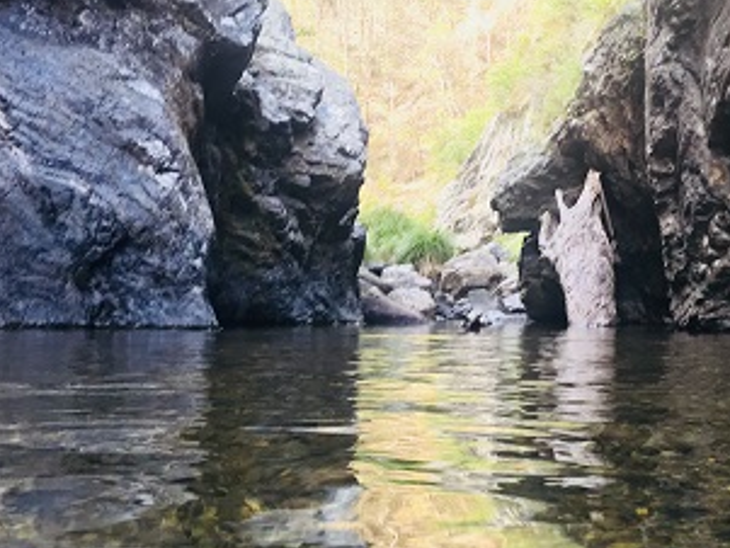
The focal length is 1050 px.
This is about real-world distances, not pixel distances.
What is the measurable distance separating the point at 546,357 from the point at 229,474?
15.4 feet

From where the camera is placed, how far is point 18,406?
3094mm

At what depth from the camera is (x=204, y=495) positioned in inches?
70.6

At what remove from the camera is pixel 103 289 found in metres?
9.63

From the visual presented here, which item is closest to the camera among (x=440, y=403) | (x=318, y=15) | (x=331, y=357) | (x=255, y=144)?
(x=440, y=403)

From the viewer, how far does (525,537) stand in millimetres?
1493

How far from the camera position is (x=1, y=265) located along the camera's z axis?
8723 mm

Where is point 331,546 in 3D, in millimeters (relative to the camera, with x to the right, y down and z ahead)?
(-45, 371, 1431)

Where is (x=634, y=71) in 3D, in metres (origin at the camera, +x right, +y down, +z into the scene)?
(3.84, -2.88, 14.67)

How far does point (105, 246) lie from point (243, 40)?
4.07 meters

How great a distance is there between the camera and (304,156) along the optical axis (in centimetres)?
1472

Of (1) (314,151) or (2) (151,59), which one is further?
(1) (314,151)

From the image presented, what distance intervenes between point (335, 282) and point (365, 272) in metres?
4.82

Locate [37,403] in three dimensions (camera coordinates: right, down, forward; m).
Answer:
(-0.97, 0.39, 3.18)

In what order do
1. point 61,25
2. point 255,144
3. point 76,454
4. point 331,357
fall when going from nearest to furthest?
point 76,454 → point 331,357 → point 61,25 → point 255,144

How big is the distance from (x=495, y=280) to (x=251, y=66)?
41.9ft

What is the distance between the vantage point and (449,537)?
1.49 metres

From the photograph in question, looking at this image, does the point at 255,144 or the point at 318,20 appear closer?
the point at 255,144

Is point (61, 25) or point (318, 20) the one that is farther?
point (318, 20)

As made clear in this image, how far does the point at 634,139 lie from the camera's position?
583 inches

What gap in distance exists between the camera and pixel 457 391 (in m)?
3.97

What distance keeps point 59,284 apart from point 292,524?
7.94m

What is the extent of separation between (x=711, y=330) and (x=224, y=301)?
6.20 m
